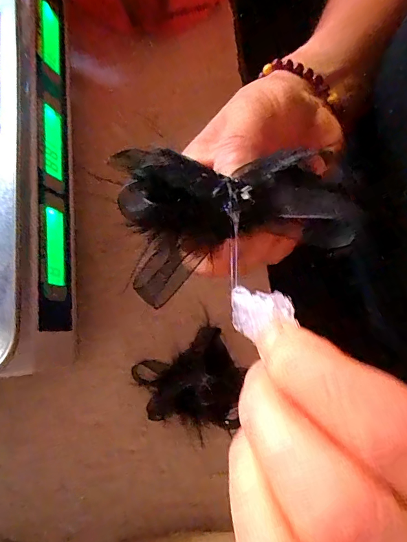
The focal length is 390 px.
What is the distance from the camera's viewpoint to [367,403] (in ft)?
0.268

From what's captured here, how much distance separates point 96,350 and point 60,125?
0.182 metres

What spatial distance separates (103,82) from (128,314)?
220mm

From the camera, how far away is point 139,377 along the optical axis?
312 millimetres

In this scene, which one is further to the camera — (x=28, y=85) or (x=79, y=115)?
(x=79, y=115)

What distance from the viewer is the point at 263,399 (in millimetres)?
92

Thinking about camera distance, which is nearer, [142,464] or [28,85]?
[28,85]

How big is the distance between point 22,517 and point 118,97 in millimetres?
365

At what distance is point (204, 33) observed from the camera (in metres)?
0.376

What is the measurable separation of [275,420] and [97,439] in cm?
26.1

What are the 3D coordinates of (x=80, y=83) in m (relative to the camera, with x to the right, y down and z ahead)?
(-0.115, -0.174, 0.347)

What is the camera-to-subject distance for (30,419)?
1.003ft

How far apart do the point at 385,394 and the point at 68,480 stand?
29.2 centimetres

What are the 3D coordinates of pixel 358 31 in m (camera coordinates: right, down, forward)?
(0.094, -0.147, 0.240)

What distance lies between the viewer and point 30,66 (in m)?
0.261

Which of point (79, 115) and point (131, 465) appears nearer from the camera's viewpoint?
point (131, 465)

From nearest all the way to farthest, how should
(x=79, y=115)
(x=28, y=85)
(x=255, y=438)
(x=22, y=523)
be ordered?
(x=255, y=438), (x=28, y=85), (x=22, y=523), (x=79, y=115)

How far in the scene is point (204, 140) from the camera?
0.190 meters

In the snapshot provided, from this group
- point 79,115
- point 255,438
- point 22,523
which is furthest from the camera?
point 79,115

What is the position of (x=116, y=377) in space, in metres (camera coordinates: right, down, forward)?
(-0.072, 0.086, 0.315)

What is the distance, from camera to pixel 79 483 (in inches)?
11.76

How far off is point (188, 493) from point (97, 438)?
83mm

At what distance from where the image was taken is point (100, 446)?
1.005ft
